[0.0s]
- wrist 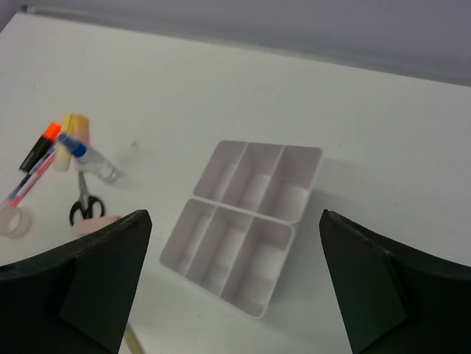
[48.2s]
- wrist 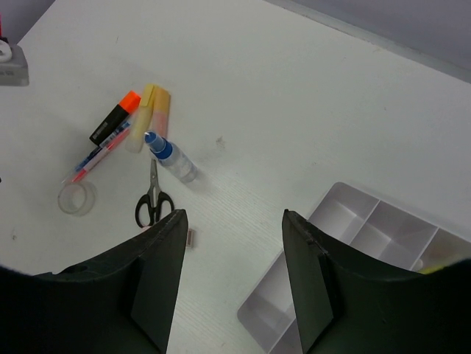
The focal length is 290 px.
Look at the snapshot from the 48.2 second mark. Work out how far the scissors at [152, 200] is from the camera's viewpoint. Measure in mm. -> 428
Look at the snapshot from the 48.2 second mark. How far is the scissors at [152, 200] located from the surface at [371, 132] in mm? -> 331
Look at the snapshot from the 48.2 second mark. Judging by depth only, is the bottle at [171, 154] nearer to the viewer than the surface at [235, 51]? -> Yep
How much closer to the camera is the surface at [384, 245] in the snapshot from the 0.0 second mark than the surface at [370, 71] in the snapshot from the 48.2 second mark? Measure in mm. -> 342
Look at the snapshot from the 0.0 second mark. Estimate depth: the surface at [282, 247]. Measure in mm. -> 409
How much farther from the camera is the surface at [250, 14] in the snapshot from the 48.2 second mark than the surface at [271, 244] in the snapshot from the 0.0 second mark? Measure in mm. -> 84
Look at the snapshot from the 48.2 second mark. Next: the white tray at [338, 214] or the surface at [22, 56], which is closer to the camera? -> surface at [22, 56]
